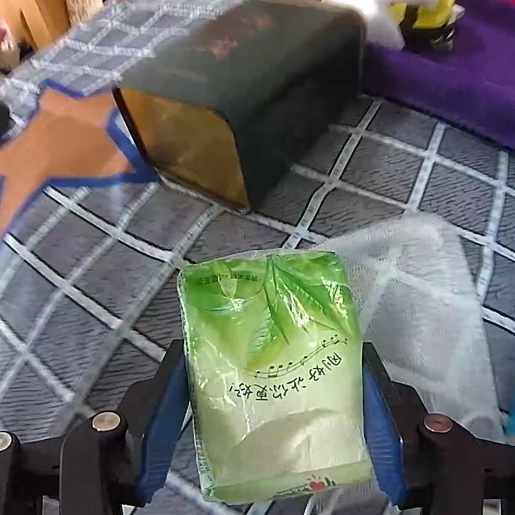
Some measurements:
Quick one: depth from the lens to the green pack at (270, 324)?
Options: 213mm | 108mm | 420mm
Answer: 108mm
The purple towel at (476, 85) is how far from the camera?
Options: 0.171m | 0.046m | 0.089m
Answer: 0.171m
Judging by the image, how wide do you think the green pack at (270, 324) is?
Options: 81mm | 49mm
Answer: 49mm
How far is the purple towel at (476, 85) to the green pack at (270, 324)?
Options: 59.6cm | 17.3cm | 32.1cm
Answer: 17.3cm
